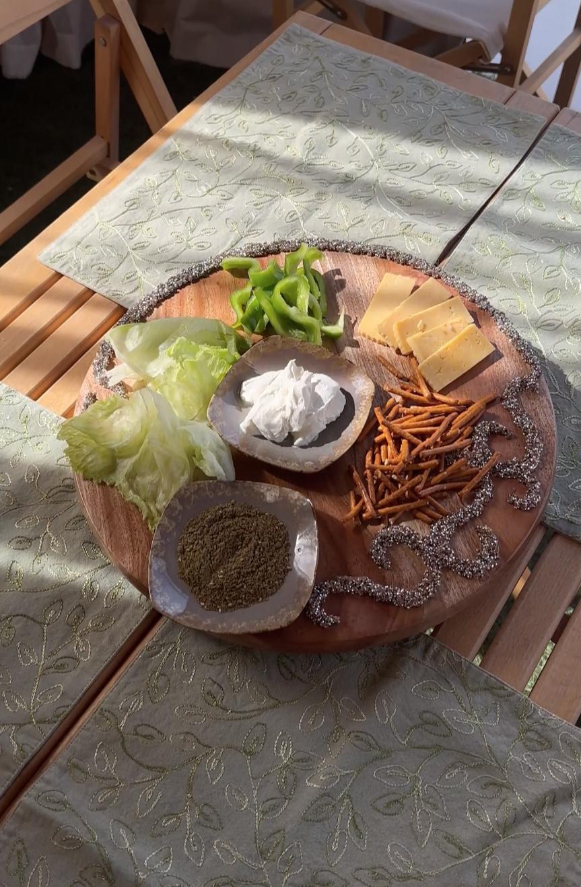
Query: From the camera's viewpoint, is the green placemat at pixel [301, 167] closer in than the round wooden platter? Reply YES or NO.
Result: NO
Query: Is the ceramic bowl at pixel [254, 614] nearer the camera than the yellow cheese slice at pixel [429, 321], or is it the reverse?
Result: The ceramic bowl
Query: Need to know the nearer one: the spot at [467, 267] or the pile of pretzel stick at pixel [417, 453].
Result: The pile of pretzel stick at pixel [417, 453]
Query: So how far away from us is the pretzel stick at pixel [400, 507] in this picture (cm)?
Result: 88.1 cm
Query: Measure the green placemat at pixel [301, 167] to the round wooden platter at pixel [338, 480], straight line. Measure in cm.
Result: 42.9 cm
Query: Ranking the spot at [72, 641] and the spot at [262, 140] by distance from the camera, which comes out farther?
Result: The spot at [262, 140]
